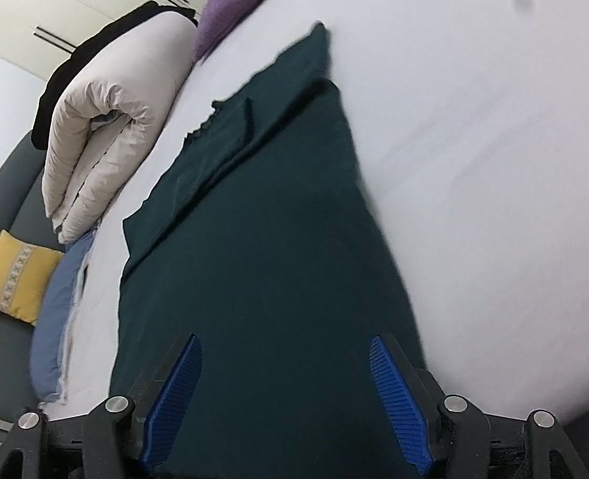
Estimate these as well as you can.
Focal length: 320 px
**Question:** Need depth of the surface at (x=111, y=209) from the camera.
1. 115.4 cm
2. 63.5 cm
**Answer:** 1

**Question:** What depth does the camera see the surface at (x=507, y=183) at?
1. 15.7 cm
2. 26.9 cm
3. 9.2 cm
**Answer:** 1

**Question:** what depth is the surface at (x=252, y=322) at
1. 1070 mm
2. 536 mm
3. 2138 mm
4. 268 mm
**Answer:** 4

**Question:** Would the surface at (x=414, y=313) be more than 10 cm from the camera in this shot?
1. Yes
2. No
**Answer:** 1

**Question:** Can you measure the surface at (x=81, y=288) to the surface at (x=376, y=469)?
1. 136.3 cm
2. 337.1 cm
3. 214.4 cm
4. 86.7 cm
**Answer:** 1

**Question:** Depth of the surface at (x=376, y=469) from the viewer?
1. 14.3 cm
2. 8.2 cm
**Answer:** 1

